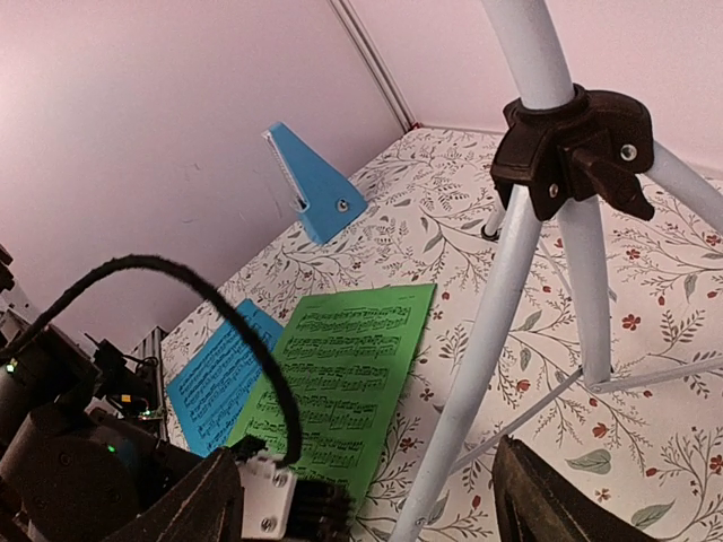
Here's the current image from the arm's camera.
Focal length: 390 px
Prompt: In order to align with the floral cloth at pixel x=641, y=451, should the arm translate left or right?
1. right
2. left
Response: 1. right

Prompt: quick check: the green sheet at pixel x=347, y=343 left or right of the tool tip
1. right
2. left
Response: 2. left

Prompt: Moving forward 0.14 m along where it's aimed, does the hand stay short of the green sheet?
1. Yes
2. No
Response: 1. Yes

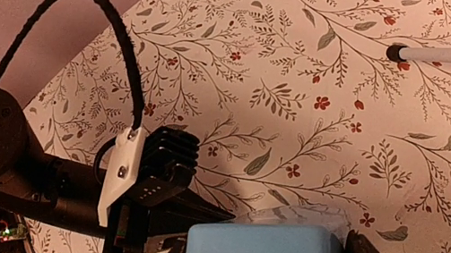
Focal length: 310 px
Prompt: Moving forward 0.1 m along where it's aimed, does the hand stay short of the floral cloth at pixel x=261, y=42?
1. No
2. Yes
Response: 2. Yes

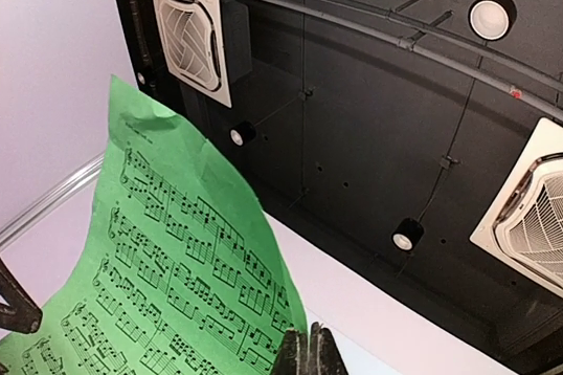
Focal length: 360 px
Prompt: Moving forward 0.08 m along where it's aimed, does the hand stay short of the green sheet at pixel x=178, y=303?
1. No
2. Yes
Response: 1. No

